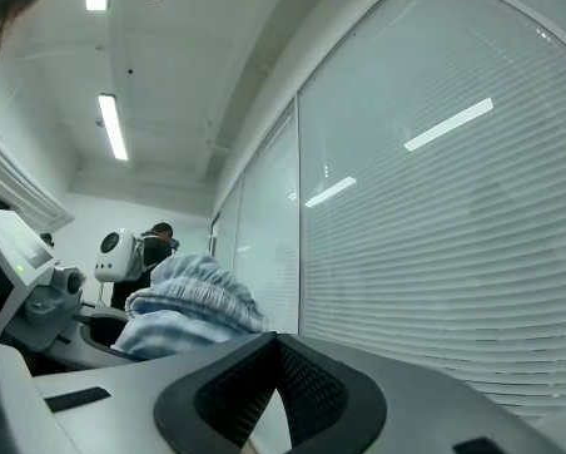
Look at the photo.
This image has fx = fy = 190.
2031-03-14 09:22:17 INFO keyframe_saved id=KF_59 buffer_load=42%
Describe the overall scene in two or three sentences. The view looks up from a low angle inside a bright room with a white ceiling, strip lights and a long row of glass panels with blinds on the right. Pale robotic equipment and a bundle of checked fabric are in the lower left, with a person in dark clothing behind them. A grey gripper-like part with a dark, mesh-lined opening fills the bottom edge.
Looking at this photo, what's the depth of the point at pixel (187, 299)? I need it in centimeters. 12.9
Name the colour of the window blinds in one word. White
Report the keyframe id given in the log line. The id is KF_59.
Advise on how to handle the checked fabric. Pinch a loose fold gently and lift it slowly so it doesn't snag on the nearby equipment.
